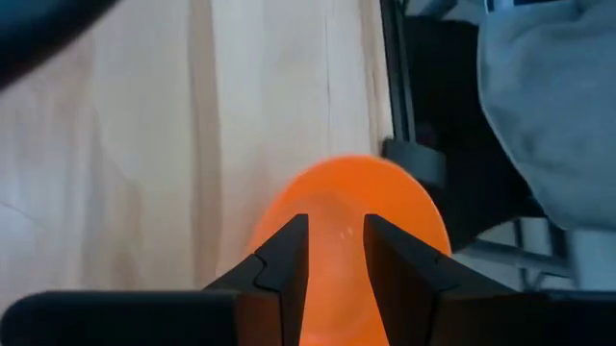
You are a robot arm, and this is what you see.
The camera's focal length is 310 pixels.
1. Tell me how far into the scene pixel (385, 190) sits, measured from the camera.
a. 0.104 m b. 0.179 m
b
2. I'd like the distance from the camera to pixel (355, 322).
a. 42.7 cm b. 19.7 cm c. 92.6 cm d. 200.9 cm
b
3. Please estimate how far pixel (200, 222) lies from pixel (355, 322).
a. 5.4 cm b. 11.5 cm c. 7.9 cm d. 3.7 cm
b
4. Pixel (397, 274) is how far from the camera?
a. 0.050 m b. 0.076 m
b
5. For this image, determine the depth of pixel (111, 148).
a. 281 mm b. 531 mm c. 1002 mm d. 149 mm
d
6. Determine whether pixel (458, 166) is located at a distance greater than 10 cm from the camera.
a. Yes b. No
a
